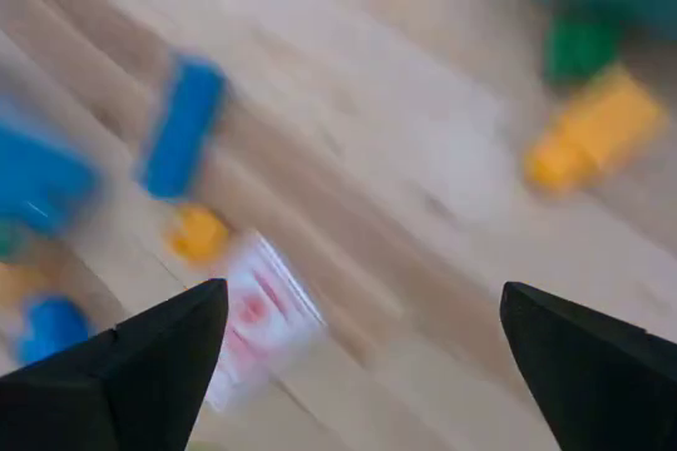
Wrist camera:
Does the blue block seen at (183, 125) lie left or right of the jaws?
Answer: left
how much further does the gripper need to advance to be level with the yellow block seen at (591, 125)
Give it in mm.
Answer: 106 mm
Left or right: which way must the jaws travel to line up with the yellow block seen at (591, 125)?
Answer: right
From the wrist camera's point of view, how high or low is the blue block seen at (183, 125) relative to the gripper's aim, in mm?
Answer: up by 23 mm
quick check: the pink-white card seen at (261, 312) left or right of the tool tip
Answer: left
From the wrist camera's point of view, how high or low is the yellow block seen at (591, 125) relative to the gripper's aim, in mm?
Answer: up by 33 mm
if the hand moves 90 mm straight ahead, does it still fall short of the blue block seen at (183, 125)
Answer: yes
Robot, how far up or down in your own frame do you need to shift to line up with the pink-white card seen at (261, 312), in mm?
Answer: down by 79 mm
